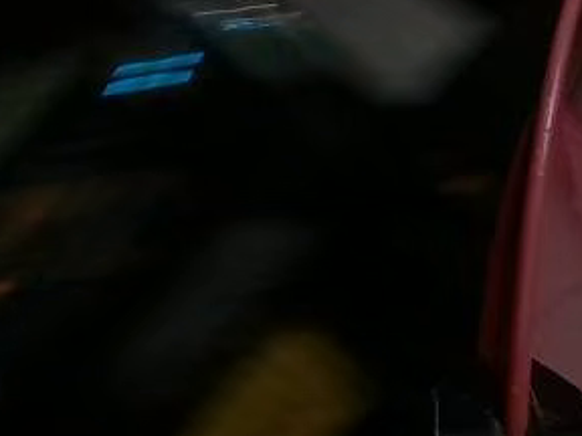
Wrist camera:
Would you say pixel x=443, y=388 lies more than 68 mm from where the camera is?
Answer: Yes.
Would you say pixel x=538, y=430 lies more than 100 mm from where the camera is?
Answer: No.
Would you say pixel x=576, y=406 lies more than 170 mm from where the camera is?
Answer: No.
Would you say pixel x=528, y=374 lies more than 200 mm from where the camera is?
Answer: No.
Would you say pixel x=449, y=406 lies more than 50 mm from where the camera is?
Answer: Yes.
